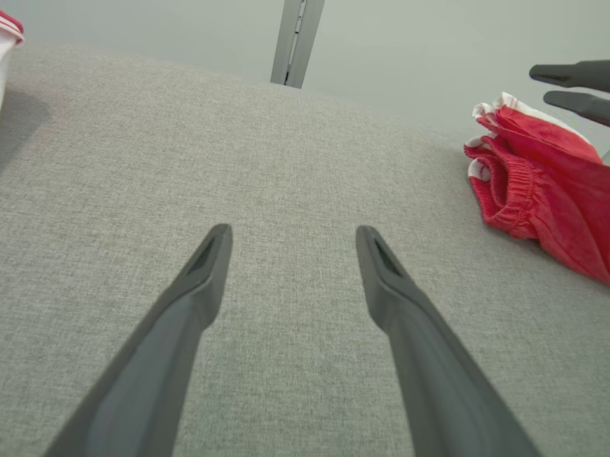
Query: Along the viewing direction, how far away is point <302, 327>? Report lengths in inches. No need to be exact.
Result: roughly 6 inches
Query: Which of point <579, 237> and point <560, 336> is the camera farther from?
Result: point <579, 237>
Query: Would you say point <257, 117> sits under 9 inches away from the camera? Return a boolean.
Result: false
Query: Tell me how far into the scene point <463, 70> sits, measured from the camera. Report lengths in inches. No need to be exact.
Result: roughly 28 inches
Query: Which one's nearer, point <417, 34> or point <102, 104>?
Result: point <102, 104>
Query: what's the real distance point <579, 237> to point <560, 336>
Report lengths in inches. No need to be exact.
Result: roughly 3 inches
